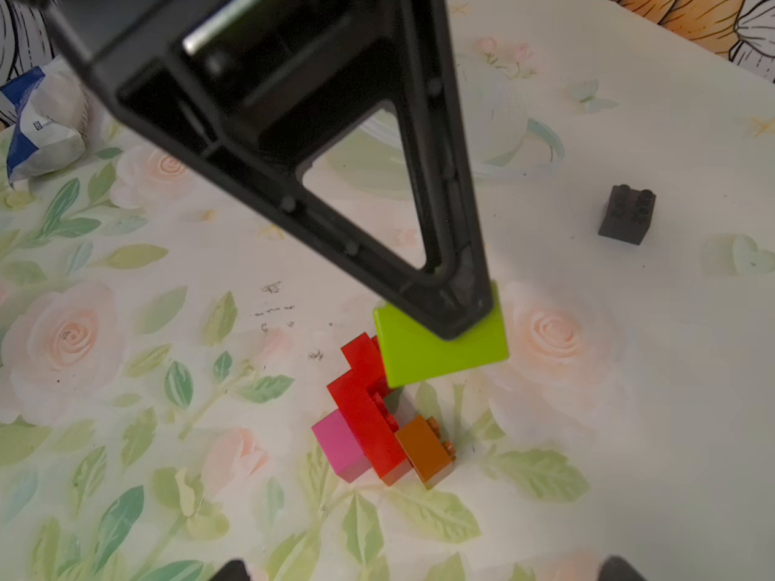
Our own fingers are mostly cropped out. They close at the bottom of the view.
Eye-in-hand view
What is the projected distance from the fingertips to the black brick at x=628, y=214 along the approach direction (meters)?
roughly 0.247 meters
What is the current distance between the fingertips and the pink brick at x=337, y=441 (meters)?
roughly 0.154 meters
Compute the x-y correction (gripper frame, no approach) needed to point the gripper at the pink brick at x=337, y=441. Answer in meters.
left by 0.052 meters / down by 0.070 meters
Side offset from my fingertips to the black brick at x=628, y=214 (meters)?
right by 0.148 meters
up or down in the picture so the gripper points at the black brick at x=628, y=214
up
